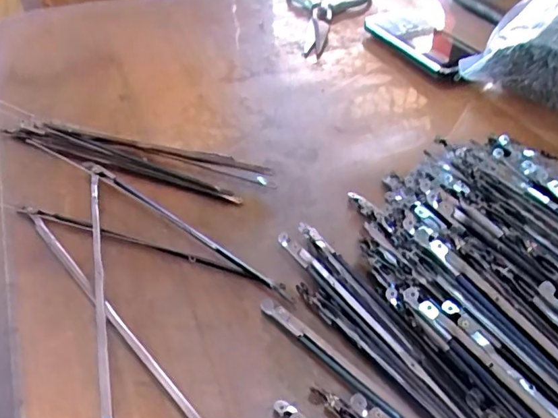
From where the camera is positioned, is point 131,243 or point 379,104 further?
point 379,104

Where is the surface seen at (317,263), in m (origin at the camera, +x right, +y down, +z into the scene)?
(0.020, 0.029, 0.272)

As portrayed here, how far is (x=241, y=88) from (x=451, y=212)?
0.23 meters

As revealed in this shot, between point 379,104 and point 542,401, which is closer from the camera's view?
point 542,401

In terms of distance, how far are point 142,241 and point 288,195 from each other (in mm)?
94

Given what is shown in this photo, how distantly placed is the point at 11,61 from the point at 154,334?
1.195ft

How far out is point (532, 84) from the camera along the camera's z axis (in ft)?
1.36

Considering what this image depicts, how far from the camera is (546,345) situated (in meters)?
0.21

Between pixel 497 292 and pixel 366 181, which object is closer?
pixel 497 292

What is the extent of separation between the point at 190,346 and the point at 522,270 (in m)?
0.16

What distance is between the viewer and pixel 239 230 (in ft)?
1.02

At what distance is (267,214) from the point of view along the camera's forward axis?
315 millimetres

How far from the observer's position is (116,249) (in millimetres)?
292

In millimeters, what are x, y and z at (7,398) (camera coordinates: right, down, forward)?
(-119, 83, 225)

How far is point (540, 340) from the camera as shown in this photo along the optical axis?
210 mm

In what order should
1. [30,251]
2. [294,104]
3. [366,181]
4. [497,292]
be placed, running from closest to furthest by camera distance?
[497,292]
[30,251]
[366,181]
[294,104]

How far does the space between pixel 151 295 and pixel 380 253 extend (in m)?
0.12

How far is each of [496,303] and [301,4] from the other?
444 millimetres

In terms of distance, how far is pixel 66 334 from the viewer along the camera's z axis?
0.25 m

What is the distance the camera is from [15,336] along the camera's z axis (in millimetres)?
249

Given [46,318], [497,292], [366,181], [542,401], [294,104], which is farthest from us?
[294,104]

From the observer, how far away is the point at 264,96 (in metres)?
0.42

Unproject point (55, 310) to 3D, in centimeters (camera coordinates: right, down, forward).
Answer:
(-11.4, 5.2, 26.2)
